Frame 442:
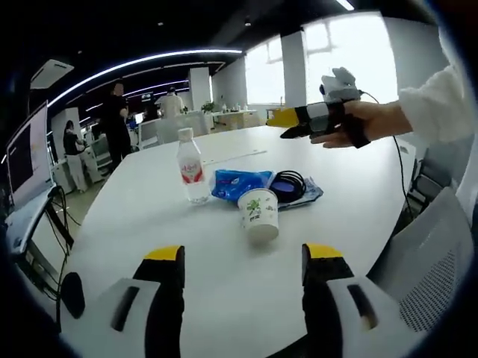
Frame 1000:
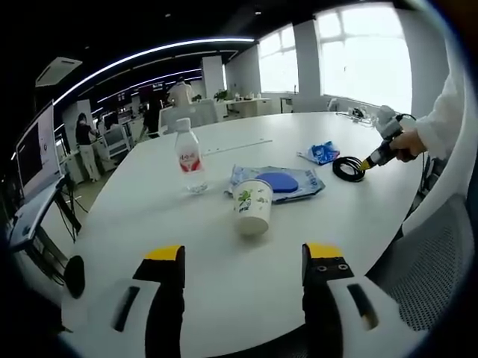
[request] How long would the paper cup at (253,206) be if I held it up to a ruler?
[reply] 9.5 cm
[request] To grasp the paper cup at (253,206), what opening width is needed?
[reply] 5.8 cm
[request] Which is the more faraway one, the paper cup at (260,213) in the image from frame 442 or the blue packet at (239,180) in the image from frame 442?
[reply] The blue packet
